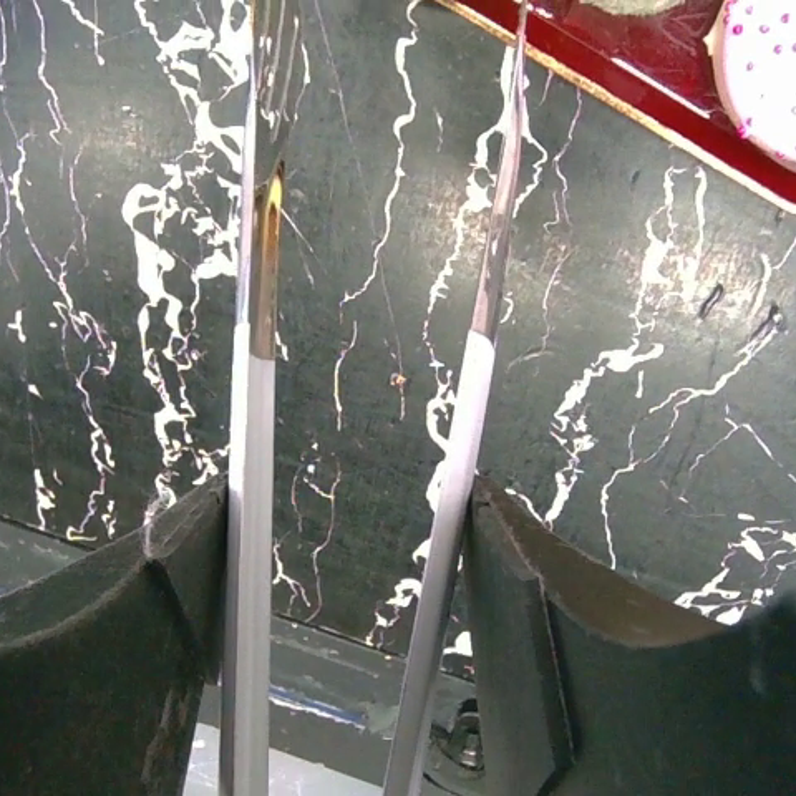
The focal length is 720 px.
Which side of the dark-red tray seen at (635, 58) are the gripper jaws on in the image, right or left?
left
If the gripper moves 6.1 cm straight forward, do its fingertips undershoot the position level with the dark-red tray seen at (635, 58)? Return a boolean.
true
